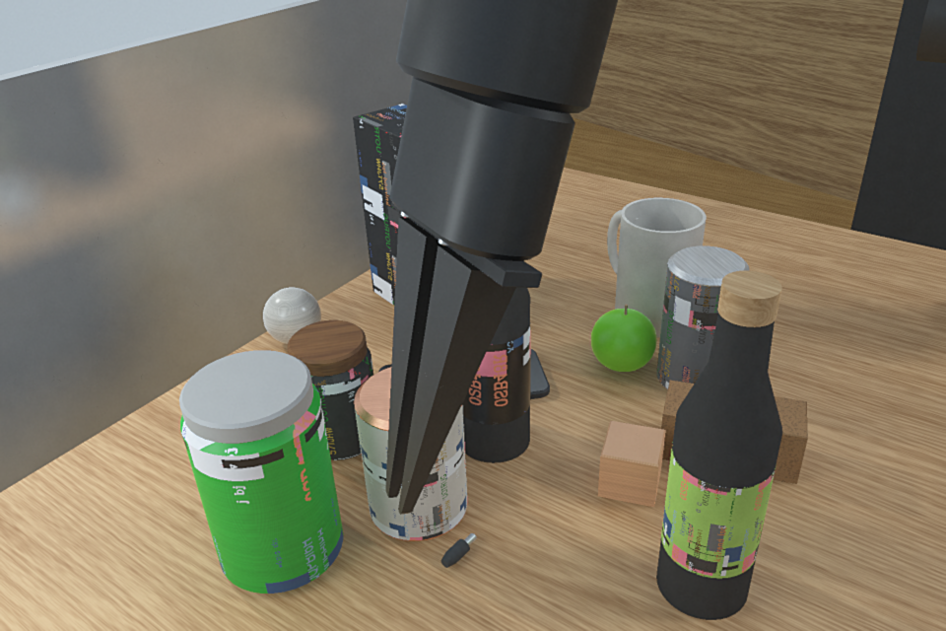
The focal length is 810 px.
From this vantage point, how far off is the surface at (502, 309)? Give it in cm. 30.1 cm
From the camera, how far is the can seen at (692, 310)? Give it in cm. 66.3 cm
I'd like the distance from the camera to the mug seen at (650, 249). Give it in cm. 75.0 cm
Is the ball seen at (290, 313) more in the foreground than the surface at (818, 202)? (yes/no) Yes
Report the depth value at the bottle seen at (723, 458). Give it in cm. 44.8 cm
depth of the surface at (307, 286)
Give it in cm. 120.0 cm
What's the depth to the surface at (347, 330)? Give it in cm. 64.0 cm
